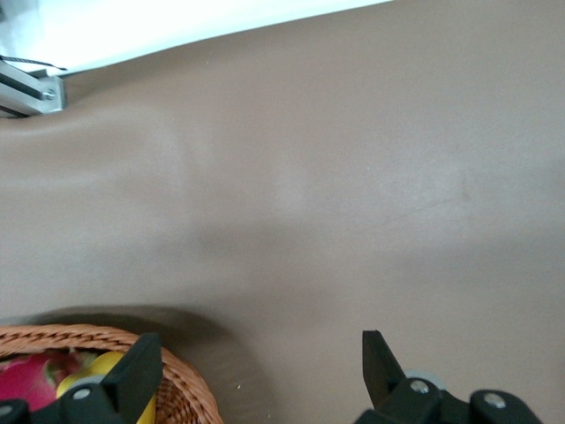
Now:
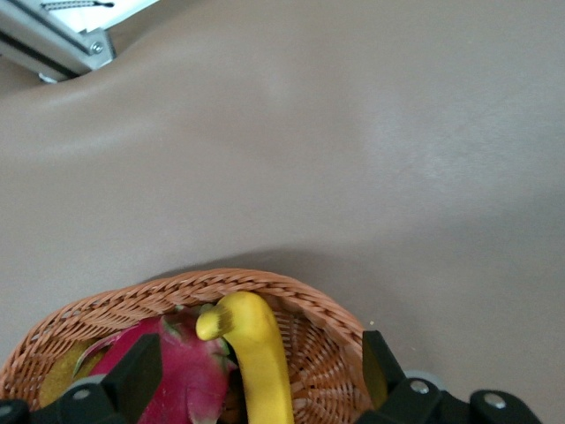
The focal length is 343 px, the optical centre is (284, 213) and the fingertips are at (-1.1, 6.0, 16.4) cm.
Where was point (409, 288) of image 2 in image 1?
[276, 364]
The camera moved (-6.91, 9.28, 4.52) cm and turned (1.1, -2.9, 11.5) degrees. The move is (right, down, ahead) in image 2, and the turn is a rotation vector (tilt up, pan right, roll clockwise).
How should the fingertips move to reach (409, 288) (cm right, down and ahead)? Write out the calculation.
In image 1: (276, 364)
Lens distortion: small
With the camera's turn undone = (276, 364) rotated by (-1.1, 2.9, -11.5) degrees = (325, 369)
Shift in x = 325 - 409 = -84 px
Pixels from centre = 325 - 284 = 41 px
Depth = (focal length × move right - pixels from centre × move ahead) / shift = (343 × (-6.91) - 41 × 4.52) / (-84) = (-2370.13 - 185.32) / (-84) = -2555.45 / (-84) = 30.4 cm
Right of the camera = (x - centre x) × depth / focal length = (409 - 284) × 30.4 / 343 = 11.1 cm
Down from the camera = (y - centre y) × depth / focal length = (288 - 213) × 30.4 / 343 = 6.6 cm
Offset = (right, down, depth) - fingertips = (11.1, 6.6, 30.4) - (-1.1, 6.0, 16.4) = (12.2, 0.6, 14.0) cm
Between the fingers? no
